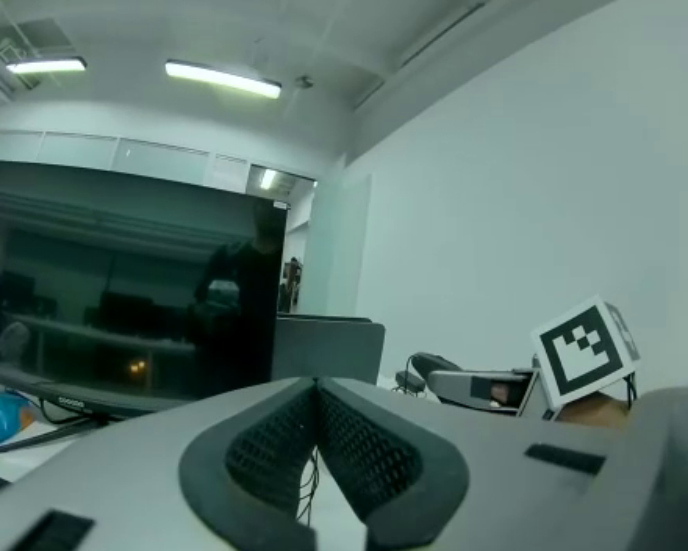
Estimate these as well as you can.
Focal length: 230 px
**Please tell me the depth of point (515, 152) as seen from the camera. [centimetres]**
I'd say 124.8 centimetres.

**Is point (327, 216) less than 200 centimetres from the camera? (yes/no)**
no

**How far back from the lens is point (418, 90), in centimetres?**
Roughly 247.8 centimetres from the viewpoint.

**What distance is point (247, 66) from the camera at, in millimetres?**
Depth: 2556 millimetres.

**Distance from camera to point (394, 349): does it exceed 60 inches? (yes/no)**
yes

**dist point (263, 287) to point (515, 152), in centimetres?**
They're about 170.1 centimetres apart.

